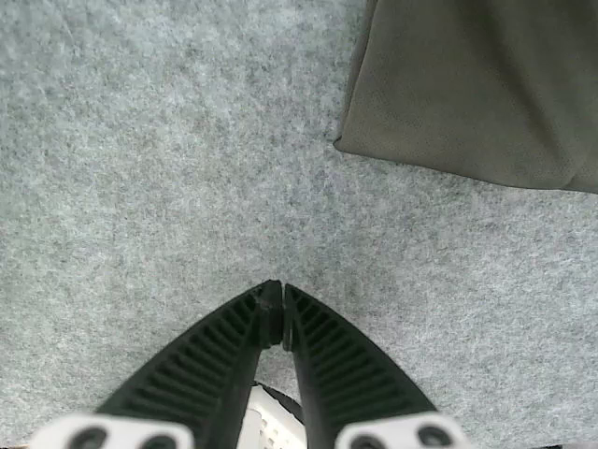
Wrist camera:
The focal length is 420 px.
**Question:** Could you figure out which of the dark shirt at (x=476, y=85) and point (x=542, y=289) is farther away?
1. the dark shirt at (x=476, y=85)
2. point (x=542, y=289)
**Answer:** 2

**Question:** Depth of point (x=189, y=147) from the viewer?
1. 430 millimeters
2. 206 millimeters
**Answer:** 2

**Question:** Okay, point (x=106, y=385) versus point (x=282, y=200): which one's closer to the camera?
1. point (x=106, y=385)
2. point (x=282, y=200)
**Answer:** 2

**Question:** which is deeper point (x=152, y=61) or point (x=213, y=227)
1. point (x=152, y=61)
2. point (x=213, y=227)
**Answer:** 2

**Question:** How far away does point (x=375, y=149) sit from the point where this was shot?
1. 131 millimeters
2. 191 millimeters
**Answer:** 2

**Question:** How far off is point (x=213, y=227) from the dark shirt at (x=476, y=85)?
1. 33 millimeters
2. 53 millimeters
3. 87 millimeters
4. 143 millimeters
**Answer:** 4

